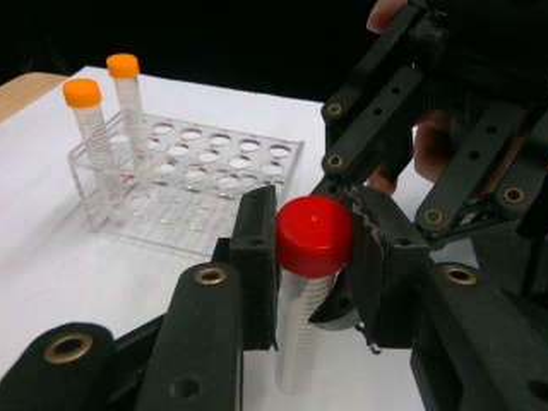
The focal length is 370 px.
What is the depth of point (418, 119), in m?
0.150
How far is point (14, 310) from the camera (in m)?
0.244
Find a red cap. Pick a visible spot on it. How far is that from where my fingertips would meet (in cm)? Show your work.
Where the fingertips would meet: at (309, 230), depth ≈ 11.4 cm
Red cap: at (314, 230), depth ≈ 10.0 cm
Forward = object depth - fingertip depth = 10.0 - 11.4 = -1.4 cm
Right of the fingertips ≈ 0.0 cm
Down from the fingertips ≈ -0.1 cm
Total distance = √(forward² + right² + down²) = √((-1.4)² + 0.0² + (-0.1)²) = 1.4 cm
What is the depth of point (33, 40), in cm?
123.8
